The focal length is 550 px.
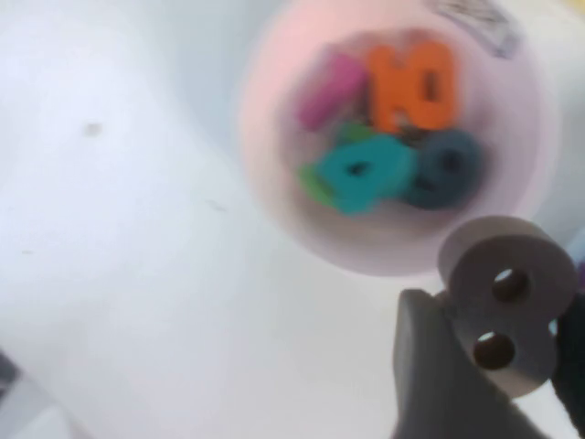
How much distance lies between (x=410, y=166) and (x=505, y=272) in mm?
115

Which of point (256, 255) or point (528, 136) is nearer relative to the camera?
point (528, 136)

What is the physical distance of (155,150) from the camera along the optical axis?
0.283m

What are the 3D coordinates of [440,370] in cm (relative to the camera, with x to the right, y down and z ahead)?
(2.2, 2.1, 8.1)

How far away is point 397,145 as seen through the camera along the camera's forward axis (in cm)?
22.5

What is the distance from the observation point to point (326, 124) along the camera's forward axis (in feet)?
0.826

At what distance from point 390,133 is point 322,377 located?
12.3 centimetres

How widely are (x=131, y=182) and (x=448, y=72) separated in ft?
0.535

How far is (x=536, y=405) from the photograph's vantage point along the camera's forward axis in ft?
0.832

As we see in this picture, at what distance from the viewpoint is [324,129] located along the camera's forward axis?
9.95 inches

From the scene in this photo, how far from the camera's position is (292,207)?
242 millimetres

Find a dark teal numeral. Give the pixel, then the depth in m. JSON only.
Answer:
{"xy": [448, 166], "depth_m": 0.233}

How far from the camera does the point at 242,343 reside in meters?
0.281

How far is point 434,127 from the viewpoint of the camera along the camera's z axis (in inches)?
9.34

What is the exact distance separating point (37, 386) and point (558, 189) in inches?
11.18

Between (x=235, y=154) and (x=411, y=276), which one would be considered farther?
(x=235, y=154)

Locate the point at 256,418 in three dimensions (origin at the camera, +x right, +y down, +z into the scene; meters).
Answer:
(-0.015, 0.098, 0.282)

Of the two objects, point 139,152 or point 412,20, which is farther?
point 139,152
